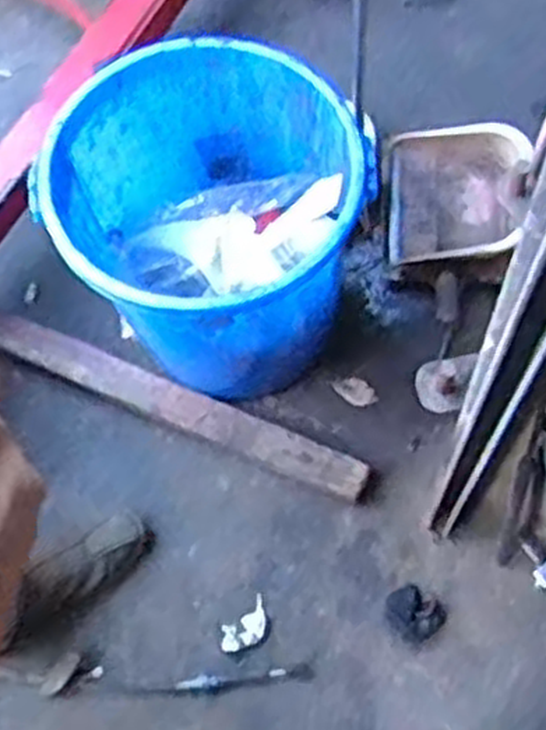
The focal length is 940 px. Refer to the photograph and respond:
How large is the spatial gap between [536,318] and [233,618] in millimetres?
866

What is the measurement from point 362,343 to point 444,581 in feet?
1.341

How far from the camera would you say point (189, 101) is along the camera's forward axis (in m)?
1.360

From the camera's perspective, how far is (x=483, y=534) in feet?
4.801

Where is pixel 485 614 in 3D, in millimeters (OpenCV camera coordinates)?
(328, 382, 1437)

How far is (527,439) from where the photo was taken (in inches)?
41.76

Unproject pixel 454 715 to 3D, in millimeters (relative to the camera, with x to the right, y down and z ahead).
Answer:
(270, 515, 1392)

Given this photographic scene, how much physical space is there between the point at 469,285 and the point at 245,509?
528 millimetres

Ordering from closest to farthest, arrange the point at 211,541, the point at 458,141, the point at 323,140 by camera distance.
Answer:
the point at 323,140, the point at 211,541, the point at 458,141

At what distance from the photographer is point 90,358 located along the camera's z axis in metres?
1.584

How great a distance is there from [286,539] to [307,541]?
0.033 metres

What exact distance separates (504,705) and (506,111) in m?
1.128

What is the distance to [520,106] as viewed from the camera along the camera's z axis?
1.827m

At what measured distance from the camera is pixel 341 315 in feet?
5.201

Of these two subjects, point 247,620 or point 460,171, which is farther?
point 460,171

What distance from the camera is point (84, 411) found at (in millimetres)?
1555

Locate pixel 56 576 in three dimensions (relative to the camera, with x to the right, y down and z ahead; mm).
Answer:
(-315, 312, 1464)

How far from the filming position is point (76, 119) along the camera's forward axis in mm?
1255

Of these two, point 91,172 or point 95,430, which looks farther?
point 95,430

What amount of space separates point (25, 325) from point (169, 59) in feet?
1.839

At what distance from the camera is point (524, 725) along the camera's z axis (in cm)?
137.4

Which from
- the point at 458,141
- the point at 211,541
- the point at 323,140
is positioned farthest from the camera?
the point at 458,141
